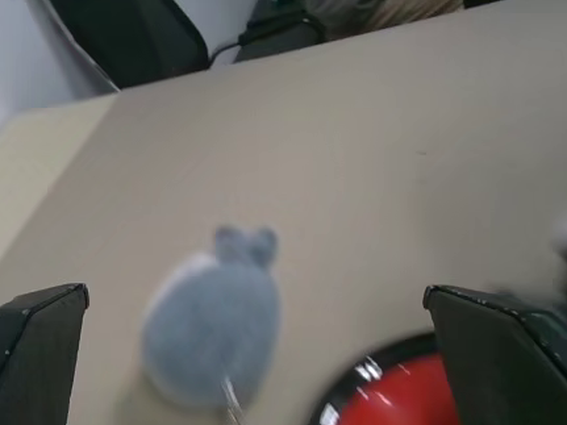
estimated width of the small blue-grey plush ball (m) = 0.067
